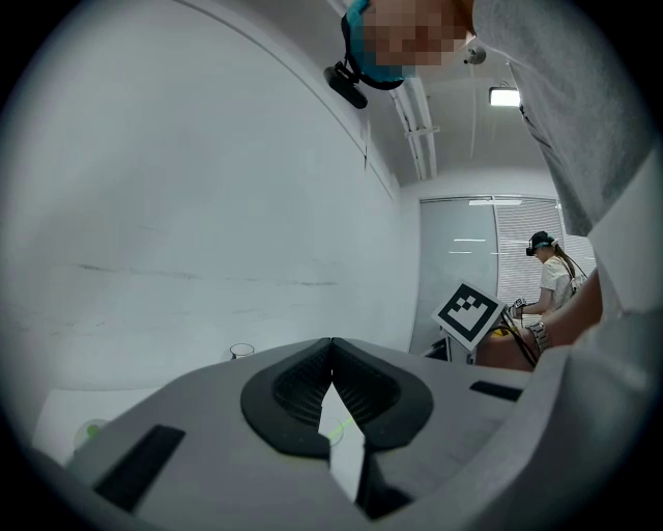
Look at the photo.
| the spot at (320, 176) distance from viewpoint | 72.2 centimetres |
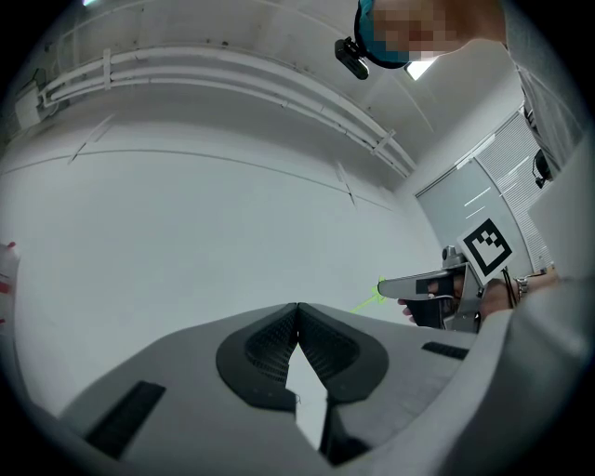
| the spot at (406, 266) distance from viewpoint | 115.0 centimetres |
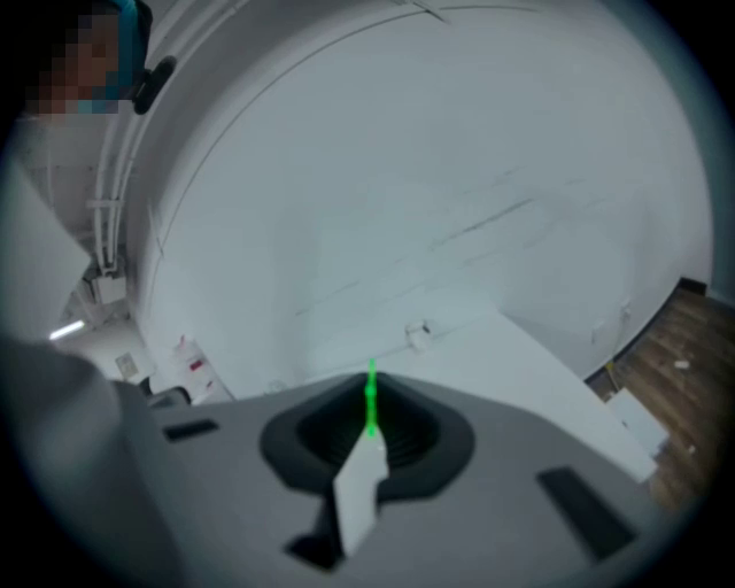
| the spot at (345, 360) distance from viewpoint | 70.8 centimetres |
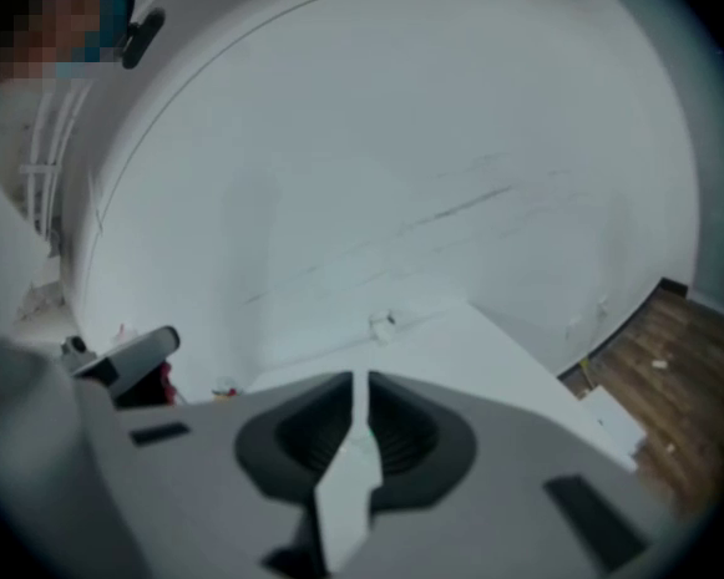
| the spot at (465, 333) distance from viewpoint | 46.6 centimetres |
